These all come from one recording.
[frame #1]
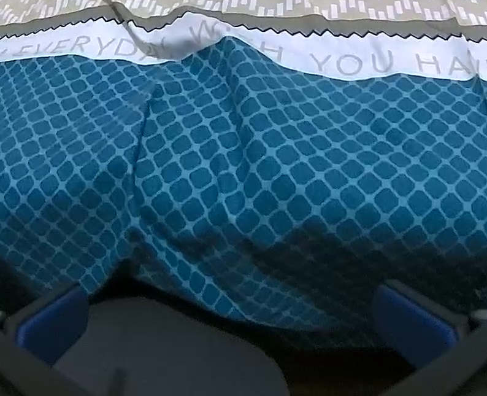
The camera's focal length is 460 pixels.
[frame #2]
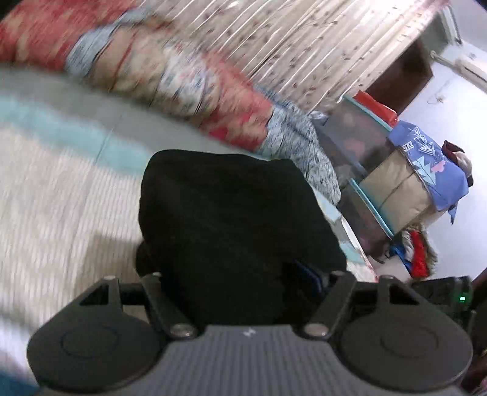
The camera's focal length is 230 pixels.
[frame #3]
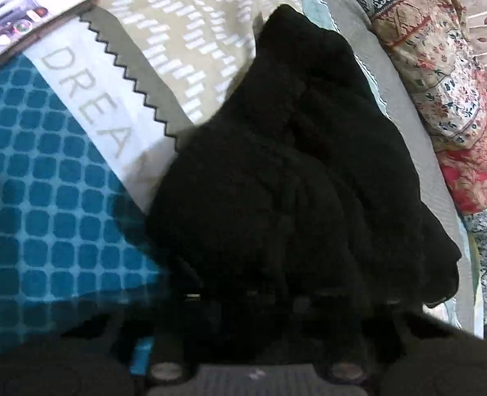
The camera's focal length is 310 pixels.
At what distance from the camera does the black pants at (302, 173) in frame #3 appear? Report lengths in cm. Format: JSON {"value_cm": 16.2}
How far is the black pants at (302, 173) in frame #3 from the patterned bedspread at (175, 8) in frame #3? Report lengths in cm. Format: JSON {"value_cm": 14.3}
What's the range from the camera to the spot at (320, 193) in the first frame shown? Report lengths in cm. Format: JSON {"value_cm": 22.5}
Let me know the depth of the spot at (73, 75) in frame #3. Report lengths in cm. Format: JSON {"value_cm": 12.6}
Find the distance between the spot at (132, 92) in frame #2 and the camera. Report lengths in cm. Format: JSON {"value_cm": 46.5}
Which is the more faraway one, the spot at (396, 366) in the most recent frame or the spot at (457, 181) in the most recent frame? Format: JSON {"value": "spot at (457, 181) in the most recent frame"}
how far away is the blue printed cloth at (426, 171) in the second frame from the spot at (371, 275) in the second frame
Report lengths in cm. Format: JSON {"value_cm": 51.0}
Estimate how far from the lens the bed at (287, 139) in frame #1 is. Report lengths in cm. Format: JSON {"value_cm": 24.1}
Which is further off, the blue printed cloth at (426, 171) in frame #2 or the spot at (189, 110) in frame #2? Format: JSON {"value": "blue printed cloth at (426, 171) in frame #2"}
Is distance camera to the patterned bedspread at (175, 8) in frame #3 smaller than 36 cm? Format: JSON {"value": true}
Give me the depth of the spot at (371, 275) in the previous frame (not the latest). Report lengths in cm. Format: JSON {"value_cm": 70.6}
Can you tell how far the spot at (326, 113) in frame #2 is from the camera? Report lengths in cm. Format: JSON {"value_cm": 136.4}
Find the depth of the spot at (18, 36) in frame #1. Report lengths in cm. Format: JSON {"value_cm": 34.7}
